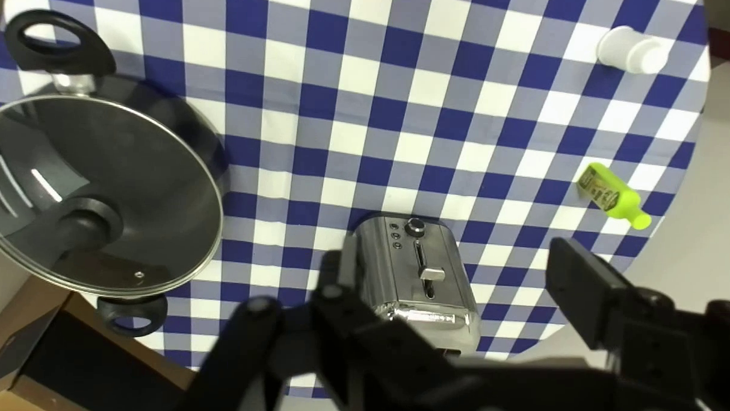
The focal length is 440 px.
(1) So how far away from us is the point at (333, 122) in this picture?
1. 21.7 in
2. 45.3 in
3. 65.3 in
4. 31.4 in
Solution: 1.
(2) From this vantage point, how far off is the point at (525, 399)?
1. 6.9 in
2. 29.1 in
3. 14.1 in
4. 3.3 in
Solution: 4.
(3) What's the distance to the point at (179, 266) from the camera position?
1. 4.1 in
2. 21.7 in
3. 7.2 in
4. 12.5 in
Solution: 2.
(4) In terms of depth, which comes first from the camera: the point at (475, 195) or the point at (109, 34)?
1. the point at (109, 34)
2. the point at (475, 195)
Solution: 1.
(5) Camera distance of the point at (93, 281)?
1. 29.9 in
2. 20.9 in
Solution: 2.
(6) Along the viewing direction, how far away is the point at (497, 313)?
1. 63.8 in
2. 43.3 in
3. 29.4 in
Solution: 3.
